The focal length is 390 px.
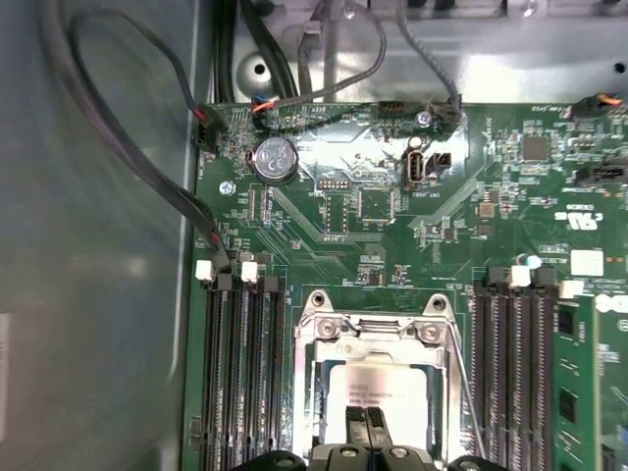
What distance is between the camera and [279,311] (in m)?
0.180

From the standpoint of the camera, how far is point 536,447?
16.4 centimetres

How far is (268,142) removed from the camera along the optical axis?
17.8cm

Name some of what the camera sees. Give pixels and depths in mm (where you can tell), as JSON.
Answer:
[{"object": "circuit board", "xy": [323, 245], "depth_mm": 182}, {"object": "cpu cover", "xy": [378, 330]}]

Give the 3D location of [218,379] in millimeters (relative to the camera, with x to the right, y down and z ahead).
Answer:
(-44, 64, 179)

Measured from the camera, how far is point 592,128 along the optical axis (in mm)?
181

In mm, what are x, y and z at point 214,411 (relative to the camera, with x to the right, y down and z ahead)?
(-46, 79, 179)

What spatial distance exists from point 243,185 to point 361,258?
0.213 ft

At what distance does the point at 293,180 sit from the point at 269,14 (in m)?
0.094

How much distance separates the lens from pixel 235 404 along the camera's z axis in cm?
17.9

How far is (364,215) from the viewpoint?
182 mm

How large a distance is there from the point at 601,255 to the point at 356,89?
0.140 metres

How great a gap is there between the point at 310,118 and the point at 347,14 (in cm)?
6.0

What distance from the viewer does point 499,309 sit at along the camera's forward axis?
174mm

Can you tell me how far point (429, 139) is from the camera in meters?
0.183
